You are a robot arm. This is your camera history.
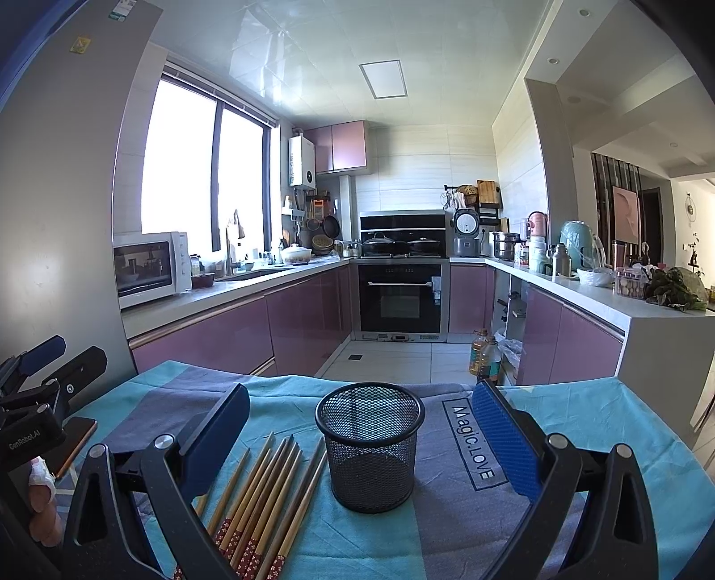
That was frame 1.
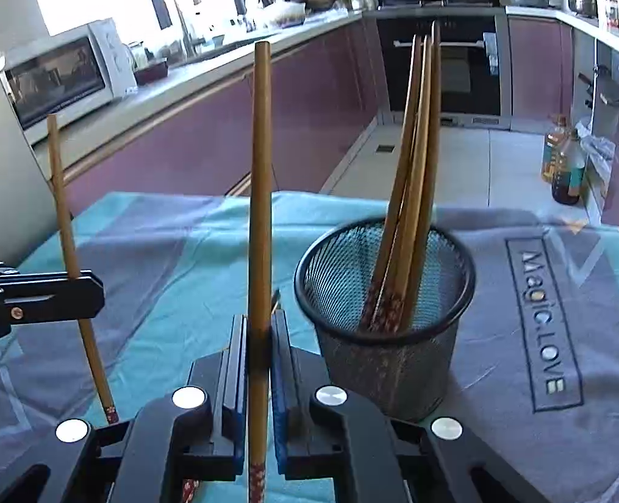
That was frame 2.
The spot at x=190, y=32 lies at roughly one hundred thirty-six centimetres from the camera.
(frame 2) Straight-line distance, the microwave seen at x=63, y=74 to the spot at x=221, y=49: ninety centimetres.
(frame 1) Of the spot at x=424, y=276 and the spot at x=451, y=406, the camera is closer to the spot at x=451, y=406.
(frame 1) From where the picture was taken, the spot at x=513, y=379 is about one hundred thirty-five centimetres away.
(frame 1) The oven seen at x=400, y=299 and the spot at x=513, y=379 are one hundred twenty-four centimetres apart.
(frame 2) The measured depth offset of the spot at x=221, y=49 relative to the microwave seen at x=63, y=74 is seventy-five centimetres.
